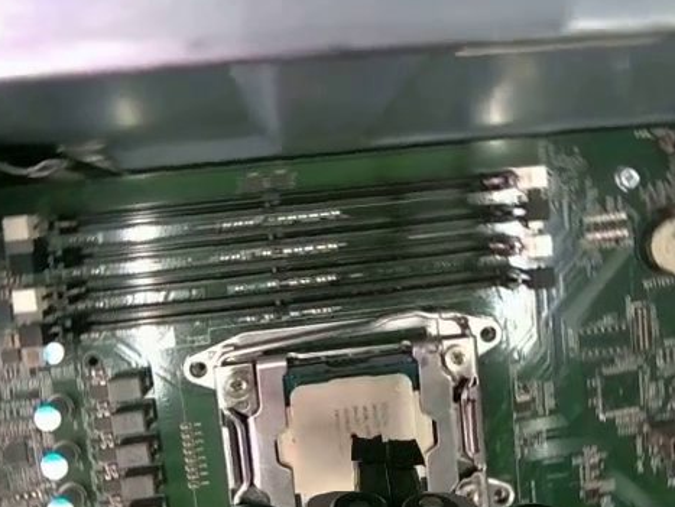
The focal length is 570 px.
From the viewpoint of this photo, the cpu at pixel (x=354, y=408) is 18 centimeters away.
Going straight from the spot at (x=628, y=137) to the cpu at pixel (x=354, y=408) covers 13 centimeters.
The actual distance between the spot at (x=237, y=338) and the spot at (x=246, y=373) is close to 1 centimeter.
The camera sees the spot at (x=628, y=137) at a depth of 19 centimeters.
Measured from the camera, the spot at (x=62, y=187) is 18 centimeters away.
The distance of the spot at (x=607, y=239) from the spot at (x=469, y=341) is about 6 centimeters.
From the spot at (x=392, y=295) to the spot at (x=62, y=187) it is 11 centimeters.
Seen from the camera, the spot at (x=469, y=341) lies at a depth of 19 centimeters.
